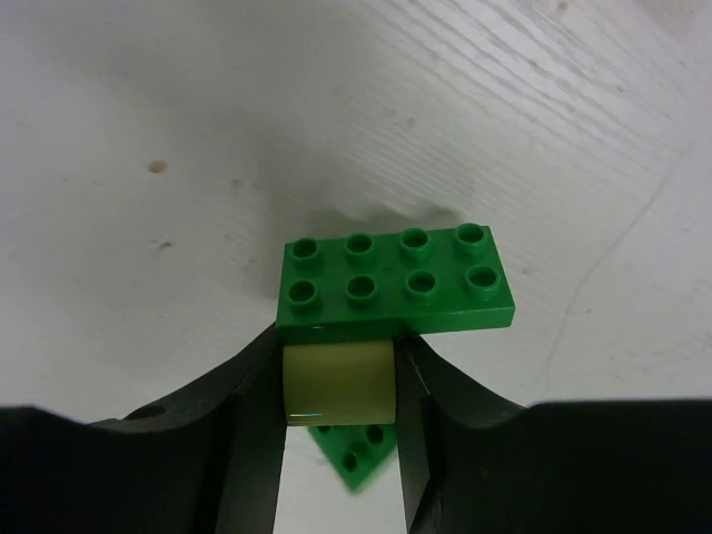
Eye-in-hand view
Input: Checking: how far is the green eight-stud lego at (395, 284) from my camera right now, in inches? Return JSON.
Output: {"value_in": 4.9}
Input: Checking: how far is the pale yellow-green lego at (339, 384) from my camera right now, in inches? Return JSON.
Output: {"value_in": 4.7}
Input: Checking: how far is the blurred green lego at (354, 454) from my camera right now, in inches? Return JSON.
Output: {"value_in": 6.2}
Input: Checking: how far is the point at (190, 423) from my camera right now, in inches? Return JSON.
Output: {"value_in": 2.5}
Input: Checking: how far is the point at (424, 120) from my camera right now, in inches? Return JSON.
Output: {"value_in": 5.2}
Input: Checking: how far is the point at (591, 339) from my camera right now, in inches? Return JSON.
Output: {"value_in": 6.9}
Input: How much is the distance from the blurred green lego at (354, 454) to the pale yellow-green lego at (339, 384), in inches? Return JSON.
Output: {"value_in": 2.0}
